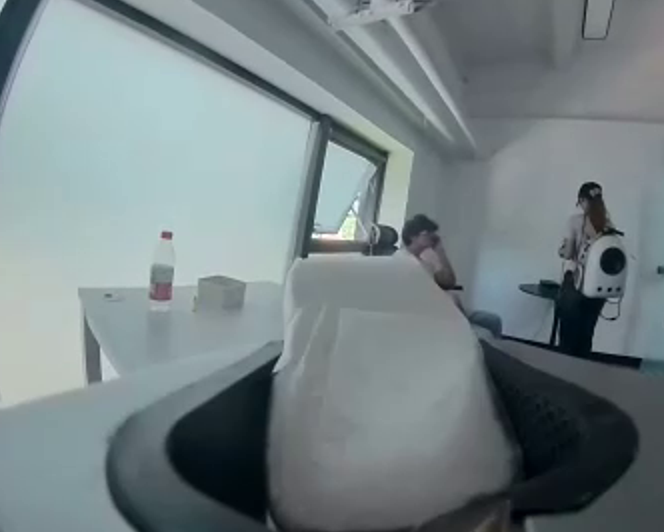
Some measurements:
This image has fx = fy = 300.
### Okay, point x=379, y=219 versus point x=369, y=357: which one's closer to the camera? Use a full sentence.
Of point x=369, y=357 and point x=379, y=219, the one nearer the lens is point x=369, y=357.

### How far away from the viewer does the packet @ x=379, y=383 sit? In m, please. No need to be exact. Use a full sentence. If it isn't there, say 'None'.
The image puts the packet @ x=379, y=383 at a depth of 0.1 m.

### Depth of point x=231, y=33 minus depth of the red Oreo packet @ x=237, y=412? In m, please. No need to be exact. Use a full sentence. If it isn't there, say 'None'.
None

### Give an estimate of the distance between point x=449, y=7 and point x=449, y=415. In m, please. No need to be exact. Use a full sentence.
Between point x=449, y=7 and point x=449, y=415, the distance is 3.2 m.

